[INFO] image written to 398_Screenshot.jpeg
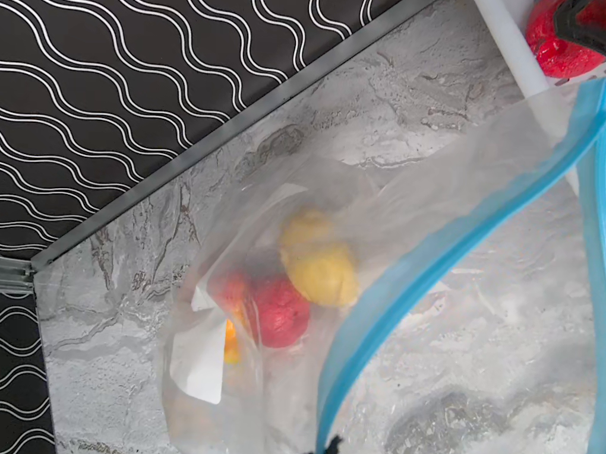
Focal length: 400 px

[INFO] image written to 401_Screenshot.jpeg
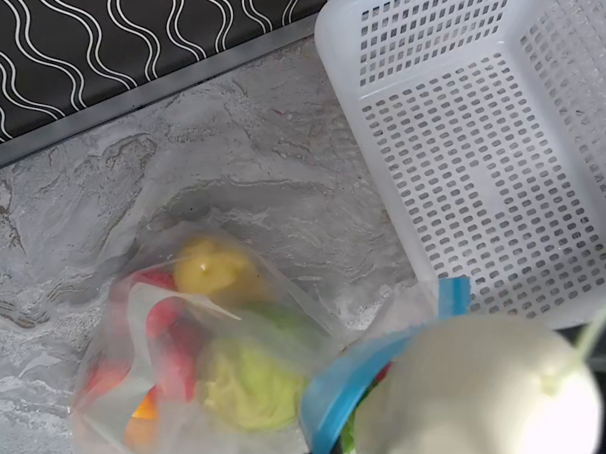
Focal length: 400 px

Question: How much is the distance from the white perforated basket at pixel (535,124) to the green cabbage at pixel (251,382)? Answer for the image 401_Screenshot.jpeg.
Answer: 37.6 cm

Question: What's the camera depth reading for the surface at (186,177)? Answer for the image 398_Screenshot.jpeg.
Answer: 46.9 cm

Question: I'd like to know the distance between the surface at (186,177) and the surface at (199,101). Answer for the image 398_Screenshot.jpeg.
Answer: 8.0 cm

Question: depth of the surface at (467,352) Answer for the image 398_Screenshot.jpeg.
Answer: 30.5 cm

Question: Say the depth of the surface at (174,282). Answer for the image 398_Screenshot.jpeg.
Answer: 44.7 cm

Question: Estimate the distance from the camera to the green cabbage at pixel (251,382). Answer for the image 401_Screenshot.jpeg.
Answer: 29.5 cm

